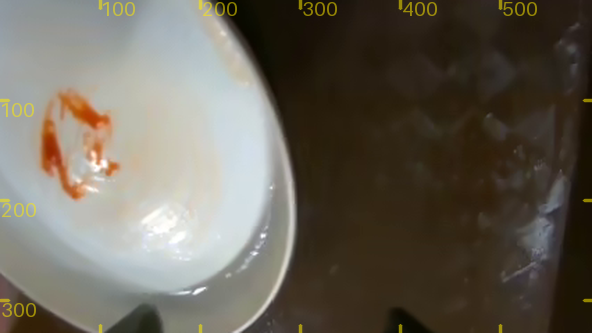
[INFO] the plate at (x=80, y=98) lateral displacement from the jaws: left: 7.5 centimeters
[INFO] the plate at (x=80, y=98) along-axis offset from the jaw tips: 9.9 centimeters
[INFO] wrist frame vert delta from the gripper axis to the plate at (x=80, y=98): up: 2.1 centimeters
